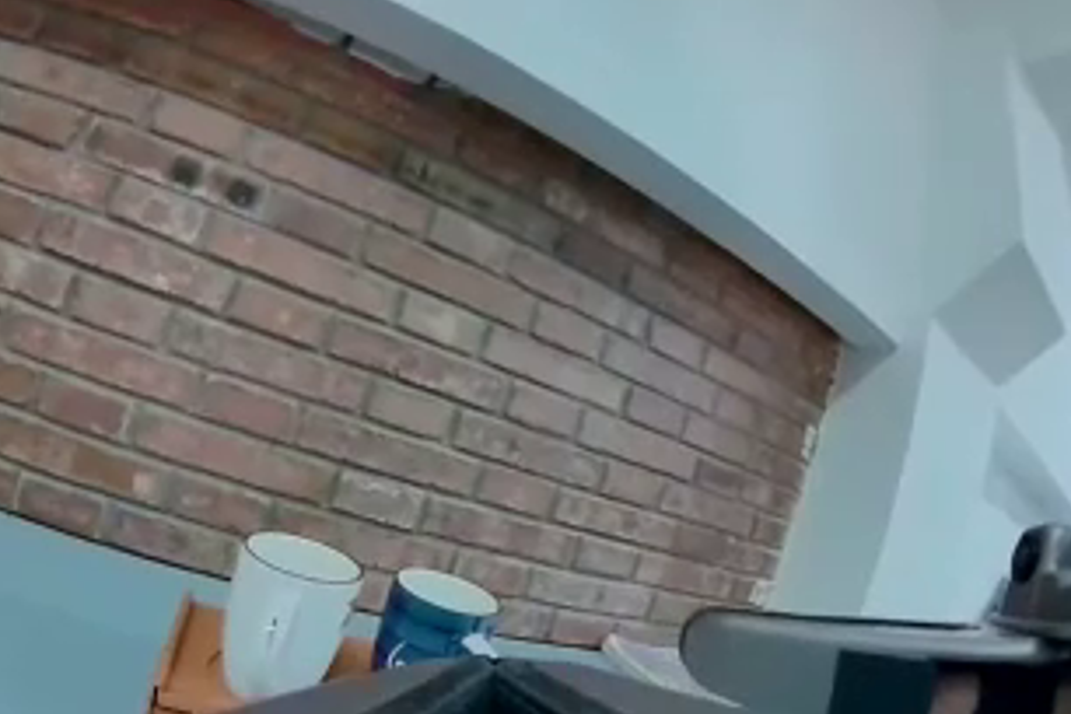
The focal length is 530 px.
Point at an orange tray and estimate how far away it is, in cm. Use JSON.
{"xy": [190, 656], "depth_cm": 29.1}
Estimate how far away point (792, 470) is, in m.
0.909
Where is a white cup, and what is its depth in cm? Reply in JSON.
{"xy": [285, 607], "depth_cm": 26.9}
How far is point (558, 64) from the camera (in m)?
0.536
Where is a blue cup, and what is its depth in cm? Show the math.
Pixel: (428, 614)
Opposite edges: (383, 615), (490, 633)
Size in the image = √((490 − 383)² + (633 − 615)²) = 109 px
Physical size ≈ 6.8 cm
Depth = focal length × physical size ÷ size in the image = 530 × 6.8 ÷ 109 = 33.1 cm
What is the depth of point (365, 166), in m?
0.605
